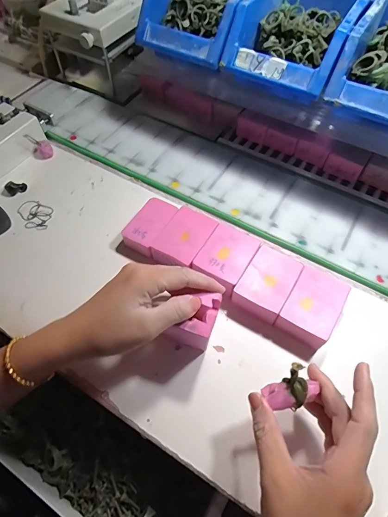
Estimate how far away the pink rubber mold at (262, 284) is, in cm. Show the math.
Edge pixels: (284, 253), (250, 312)
True size ≈ 7.6 cm
Size in pixels = √((284 − 250)² + (312 − 253)²) = 68 px
Focal length ≈ 330 px
Distance from the camera = focal length × true size / size in pixels = 330 × 7.6 / 68 = 36.9 cm
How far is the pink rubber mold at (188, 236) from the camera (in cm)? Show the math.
Edge pixels: (199, 212), (163, 264)
True size ≈ 7.6 cm
Size in pixels = √((199 − 163)² + (264 − 212)²) = 63 px
Distance from the camera = focal length × true size / size in pixels = 330 × 7.6 / 63 = 39.8 cm
